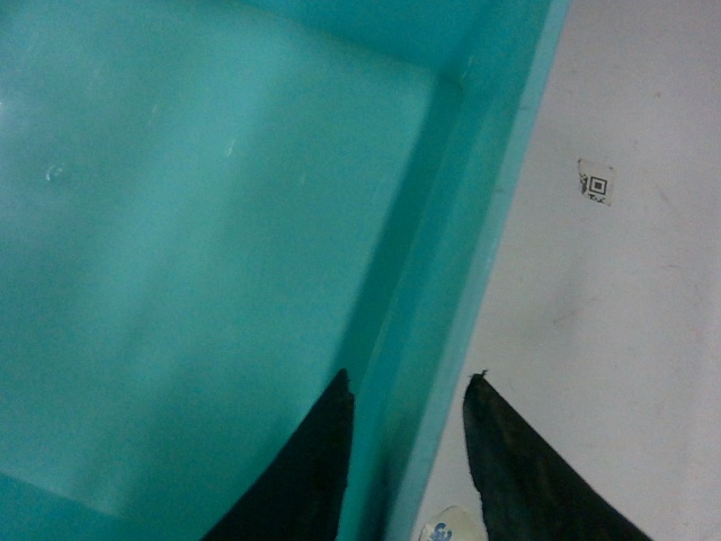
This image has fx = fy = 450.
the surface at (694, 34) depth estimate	20.6 centimetres
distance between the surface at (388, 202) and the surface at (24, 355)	15.3 centimetres
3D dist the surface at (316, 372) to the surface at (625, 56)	19.7 centimetres
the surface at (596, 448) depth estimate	16.5 centimetres
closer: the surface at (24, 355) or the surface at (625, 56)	The surface at (24, 355)
